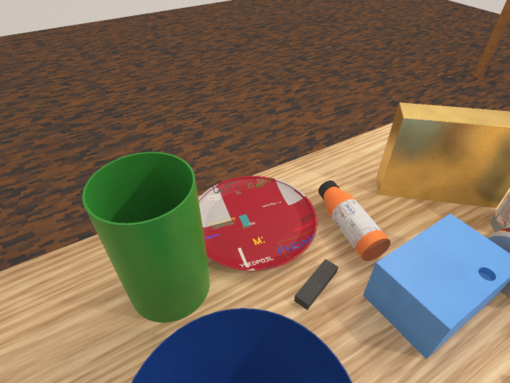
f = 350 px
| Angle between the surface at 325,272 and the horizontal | 0° |
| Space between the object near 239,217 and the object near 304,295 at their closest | 3 centimetres |
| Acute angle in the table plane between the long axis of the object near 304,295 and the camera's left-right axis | 50° |
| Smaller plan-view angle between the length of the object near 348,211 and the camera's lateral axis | 69° |
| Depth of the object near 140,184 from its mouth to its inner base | 16 centimetres |
